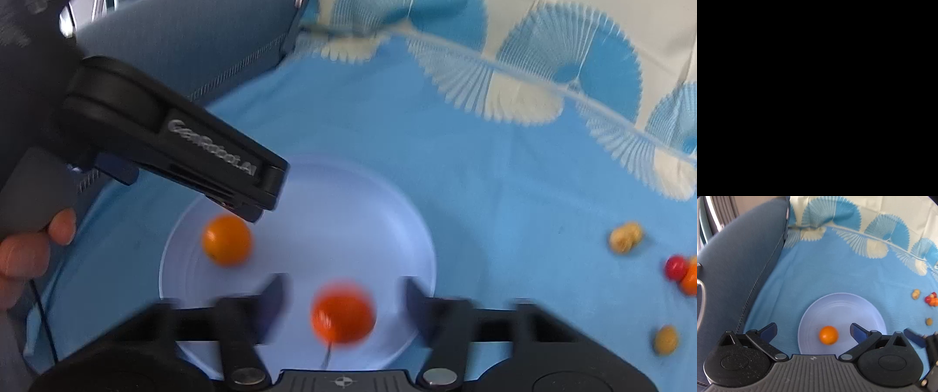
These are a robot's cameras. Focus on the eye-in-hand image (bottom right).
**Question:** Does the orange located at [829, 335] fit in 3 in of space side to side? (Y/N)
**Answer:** Y

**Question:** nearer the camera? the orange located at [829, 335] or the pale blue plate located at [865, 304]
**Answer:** The orange

